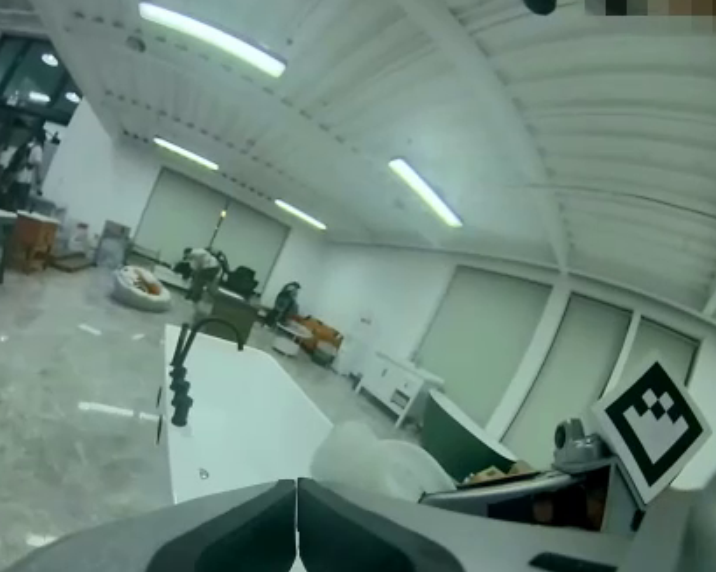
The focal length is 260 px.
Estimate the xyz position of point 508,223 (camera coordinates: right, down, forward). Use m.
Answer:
(1.758, -0.775, 3.126)

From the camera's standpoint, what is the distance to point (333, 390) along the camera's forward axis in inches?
136.59

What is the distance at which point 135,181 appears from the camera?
4.479m

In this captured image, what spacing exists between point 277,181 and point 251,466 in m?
4.882

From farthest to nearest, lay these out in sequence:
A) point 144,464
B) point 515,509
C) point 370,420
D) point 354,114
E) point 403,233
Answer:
point 403,233, point 370,420, point 354,114, point 144,464, point 515,509

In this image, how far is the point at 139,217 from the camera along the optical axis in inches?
180.64

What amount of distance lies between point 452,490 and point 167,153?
6911 mm

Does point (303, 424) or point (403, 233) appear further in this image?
point (403, 233)

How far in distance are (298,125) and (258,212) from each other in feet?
12.066

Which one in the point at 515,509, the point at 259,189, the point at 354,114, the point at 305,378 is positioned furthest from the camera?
the point at 259,189

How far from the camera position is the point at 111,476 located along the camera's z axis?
0.586 metres

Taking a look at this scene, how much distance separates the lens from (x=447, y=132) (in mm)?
2346

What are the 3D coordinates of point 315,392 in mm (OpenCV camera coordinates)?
(-489, 1324, 3097)

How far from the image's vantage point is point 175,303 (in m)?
3.843

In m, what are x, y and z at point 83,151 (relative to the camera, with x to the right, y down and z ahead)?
(-5.334, -3.315, 3.635)

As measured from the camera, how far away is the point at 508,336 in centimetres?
338.5

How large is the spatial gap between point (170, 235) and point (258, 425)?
5.542 metres

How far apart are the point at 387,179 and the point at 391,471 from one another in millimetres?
3694

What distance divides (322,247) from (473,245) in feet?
12.915

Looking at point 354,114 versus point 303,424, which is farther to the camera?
point 354,114

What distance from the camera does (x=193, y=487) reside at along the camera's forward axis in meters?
0.377

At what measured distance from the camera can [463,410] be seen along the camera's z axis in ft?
10.865

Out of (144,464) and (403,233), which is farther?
(403,233)
